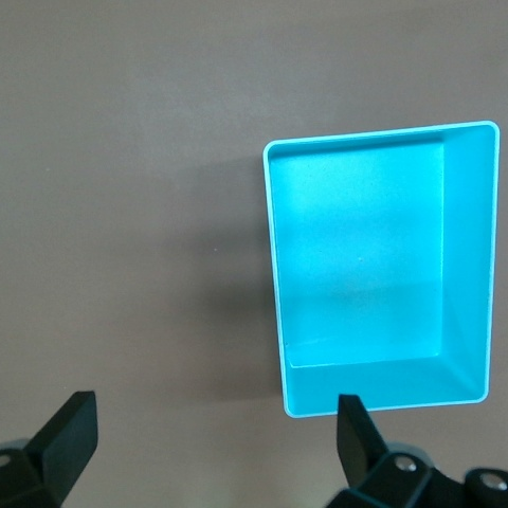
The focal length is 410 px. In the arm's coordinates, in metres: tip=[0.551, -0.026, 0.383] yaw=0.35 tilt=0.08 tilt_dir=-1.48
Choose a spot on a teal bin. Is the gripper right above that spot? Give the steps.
Teal bin: pixel (383, 216)
Where the gripper would land: (242, 245)
Error right in the picture ≈ 0.184 m
Error up in the picture ≈ 0.036 m
Picture right, in the arm's axes = (cos(yaw), sin(yaw)) = (cos(0.35), sin(0.35)) = (0.939, 0.343)
Picture up, in the arm's axes = (-sin(yaw), cos(yaw)) = (-0.343, 0.939)
Move = error right · picture right + error up · picture up = 0.184 · (0.939, 0.343) + 0.036 · (-0.343, 0.939) = (0.160, 0.097) m
New position = tip + move = (0.551, -0.026) + (0.160, 0.097) = (0.711, 0.071) m
Length of the move = √(0.160² + 0.097²) = 0.187 m
Lined up (within 0.02 m)? 0.187 ≥ 0.02, so no
